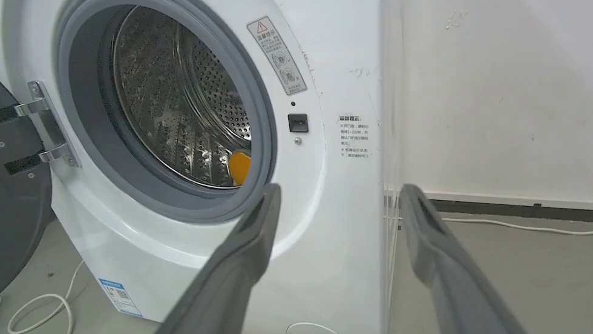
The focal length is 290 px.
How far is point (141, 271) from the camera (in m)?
0.551
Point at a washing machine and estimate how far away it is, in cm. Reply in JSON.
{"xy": [142, 68], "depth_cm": 51.0}
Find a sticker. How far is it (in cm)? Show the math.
Position in the image: (260, 27)
Endpoints: (257, 20), (299, 91)
Size in the image = sqrt((299 - 257)^2 + (91 - 20)^2) = 82 px
Real size: about 8.2 cm
Depth = focal length * real size / size in the image = 290 * 8.2 / 82 = 29.0 cm
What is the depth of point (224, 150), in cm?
65.5
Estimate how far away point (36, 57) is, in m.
0.402
